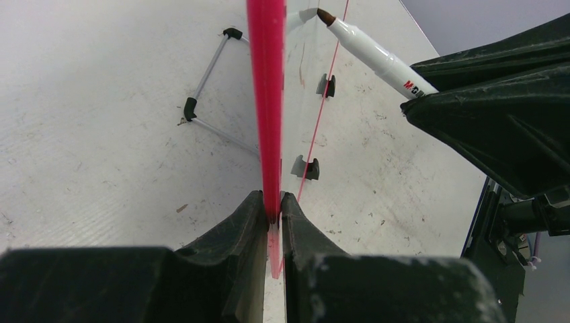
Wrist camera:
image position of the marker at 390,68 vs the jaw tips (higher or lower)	higher
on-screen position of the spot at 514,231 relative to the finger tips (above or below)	below
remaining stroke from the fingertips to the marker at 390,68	17 millimeters
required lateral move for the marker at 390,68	right
